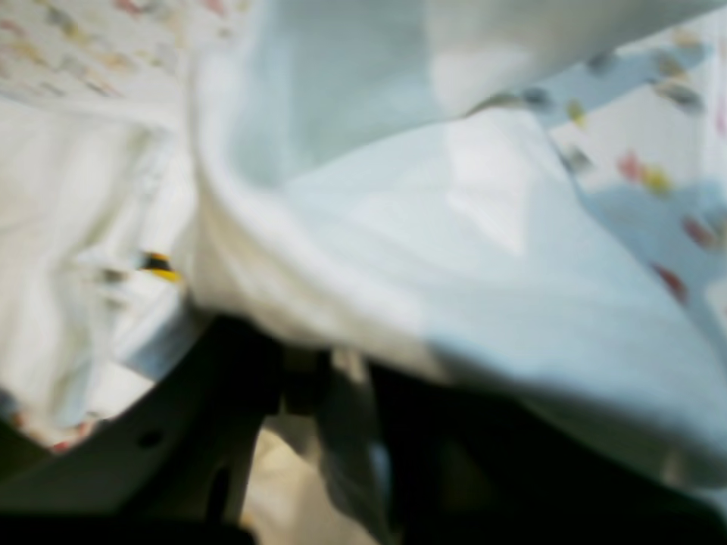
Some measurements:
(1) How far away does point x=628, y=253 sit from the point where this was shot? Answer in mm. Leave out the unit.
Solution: 151
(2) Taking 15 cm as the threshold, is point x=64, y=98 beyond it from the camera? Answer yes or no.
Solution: Yes.
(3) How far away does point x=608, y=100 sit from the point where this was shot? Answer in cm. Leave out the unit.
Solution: 16.4
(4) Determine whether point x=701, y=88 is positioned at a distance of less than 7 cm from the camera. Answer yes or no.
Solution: No.
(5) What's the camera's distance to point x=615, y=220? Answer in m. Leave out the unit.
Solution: 0.156
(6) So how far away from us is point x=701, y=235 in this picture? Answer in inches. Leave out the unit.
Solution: 6.1
